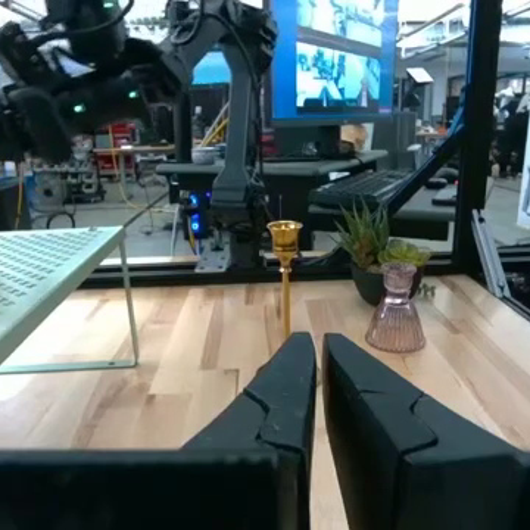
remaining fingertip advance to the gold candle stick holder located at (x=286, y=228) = 29.7 cm
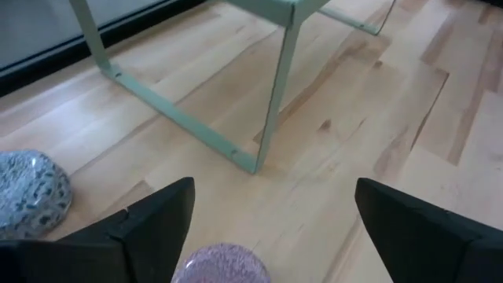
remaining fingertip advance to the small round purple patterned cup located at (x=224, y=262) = 2.8 cm
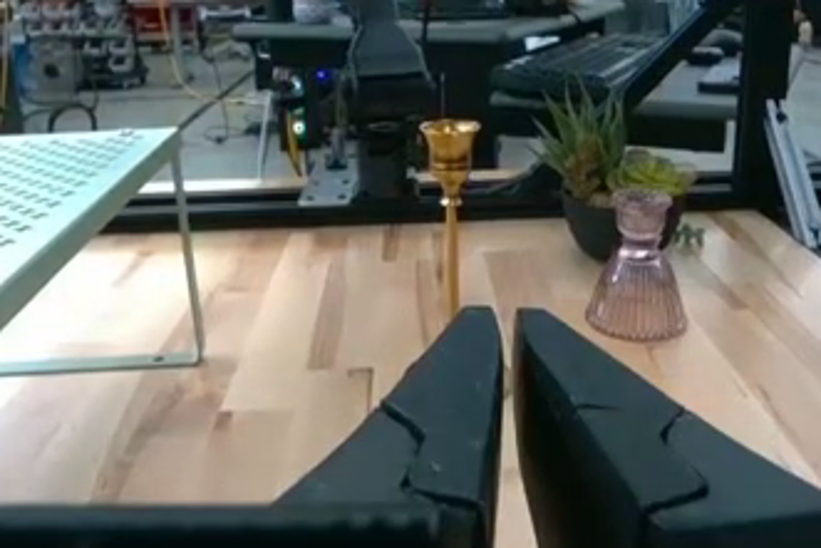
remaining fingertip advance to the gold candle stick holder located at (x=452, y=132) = 29.5 cm
